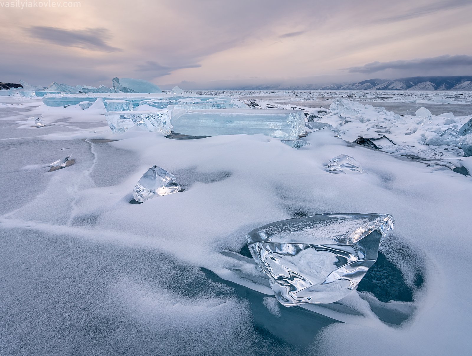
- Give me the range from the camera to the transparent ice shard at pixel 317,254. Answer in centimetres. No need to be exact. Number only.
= 92
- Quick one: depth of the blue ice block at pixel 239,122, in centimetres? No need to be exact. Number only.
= 317
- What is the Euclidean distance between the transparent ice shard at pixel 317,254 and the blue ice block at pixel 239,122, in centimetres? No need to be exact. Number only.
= 246
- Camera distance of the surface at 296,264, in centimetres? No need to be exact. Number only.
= 94
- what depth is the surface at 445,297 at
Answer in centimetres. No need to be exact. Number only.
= 97
